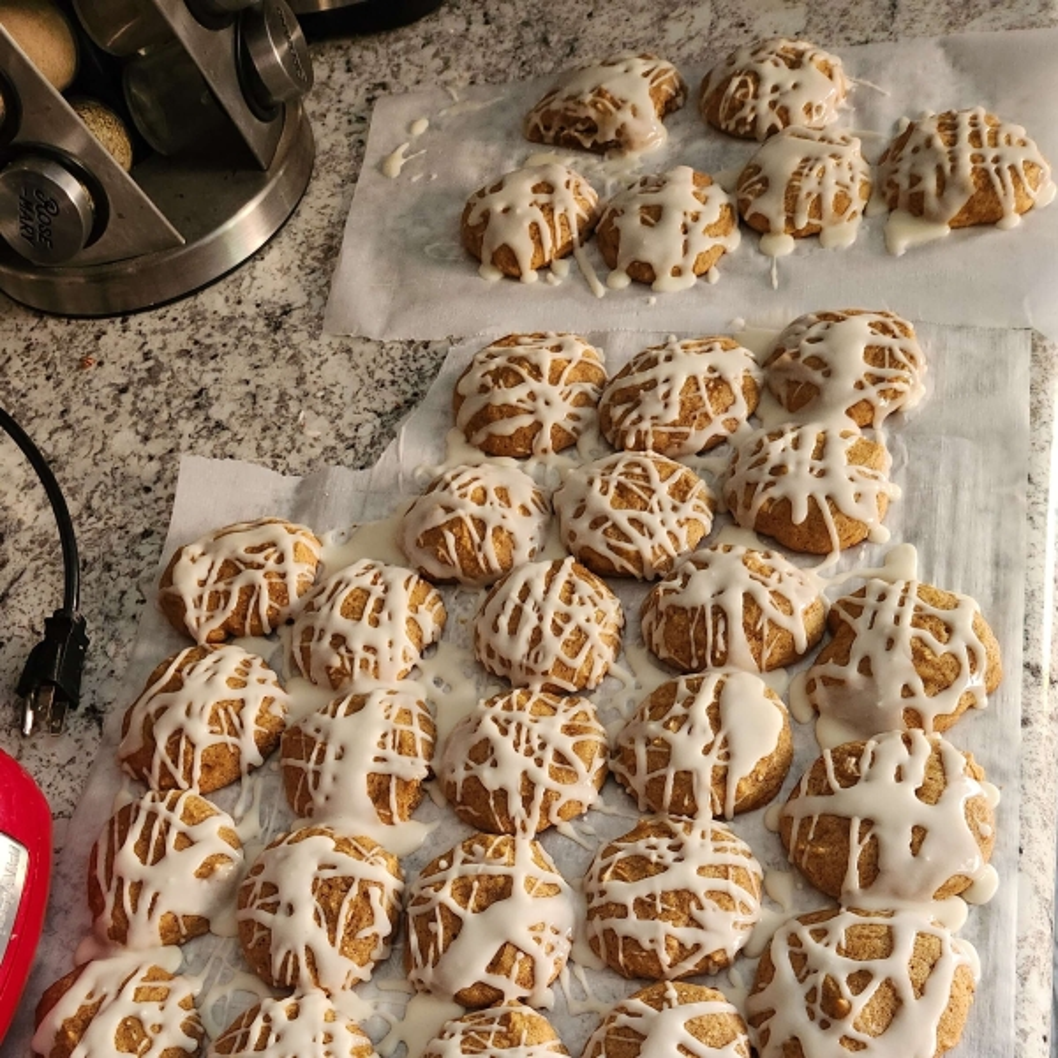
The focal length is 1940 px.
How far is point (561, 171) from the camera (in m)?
0.84
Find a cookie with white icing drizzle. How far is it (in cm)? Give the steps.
Position in the image: (891, 820)
Edges: (780, 831), (993, 813)
Apparent size = √((993 − 780)² + (831 − 813)²) = 214 px
Actual size ≈ 7.1 cm
Depth = focal length × actual size ÷ apparent size = 1940 × 7.1 ÷ 214 = 64.4 cm
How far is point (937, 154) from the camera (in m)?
0.80
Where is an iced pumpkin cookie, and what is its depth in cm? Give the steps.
Position in the image: (633, 514)
Edges: (558, 515), (711, 510)
Apparent size = √((711 − 558)² + (515 − 510)²) = 153 px
Actual size ≈ 5.8 cm
Depth = focal length × actual size ÷ apparent size = 1940 × 5.8 ÷ 153 = 73.5 cm
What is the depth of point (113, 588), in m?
0.77
